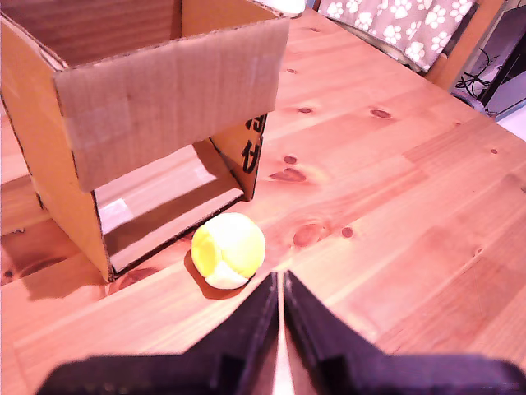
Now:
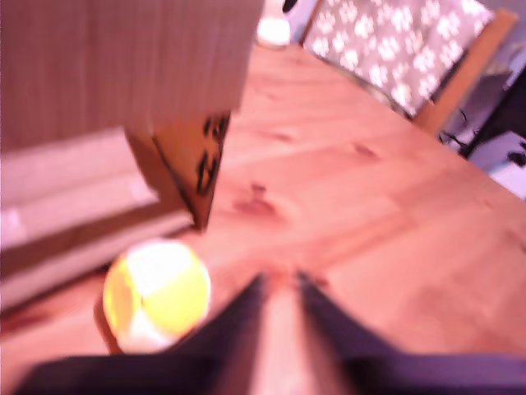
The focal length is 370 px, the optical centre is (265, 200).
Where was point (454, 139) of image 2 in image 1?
[476, 79]
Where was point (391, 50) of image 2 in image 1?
[403, 8]
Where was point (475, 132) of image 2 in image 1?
[499, 68]
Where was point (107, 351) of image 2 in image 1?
[199, 288]
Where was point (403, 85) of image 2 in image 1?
[416, 42]
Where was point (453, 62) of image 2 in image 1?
[462, 15]
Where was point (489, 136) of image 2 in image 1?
[511, 74]
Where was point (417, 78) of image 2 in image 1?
[429, 34]
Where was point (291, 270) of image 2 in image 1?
[322, 223]
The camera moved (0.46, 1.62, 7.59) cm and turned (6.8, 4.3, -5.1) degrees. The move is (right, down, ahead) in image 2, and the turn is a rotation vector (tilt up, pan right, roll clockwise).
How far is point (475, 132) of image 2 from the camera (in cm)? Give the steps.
Same point in image 1: (499, 68)
Lens distortion: small
With the camera's turn undone = (499, 68) rotated by (-6.8, -4.3, 5.1) degrees = (464, 138)
Disparity in x = 464 − 475 = -11 px
Pixels from centre = 464 − 265 = 199 px
Depth = (focal length × move right − pixels from centre × move ahead) ÷ disparity = (370 × 0.46 − 199 × 7.59) ÷ (-11) = (170.2 − 1510.41) ÷ (-11) = -1340.21 ÷ (-11) = 121.8 cm
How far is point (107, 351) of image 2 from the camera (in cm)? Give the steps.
Same point in image 1: (199, 288)
Lens distortion: small
With the camera's turn undone = (199, 288) rotated by (-6.8, -4.3, 5.1) degrees = (157, 330)
Disparity in x = 157 − 107 = 50 px
Pixels from centre = 157 − 265 = -108 px
Depth = (focal length × move right − pixels from centre × move ahead) ÷ disparity = (370 × 0.46 − (-108) × 7.59) ÷ 50 = (170.2 − (-819.72)) ÷ 50 = 989.92 ÷ 50 = 19.8 cm
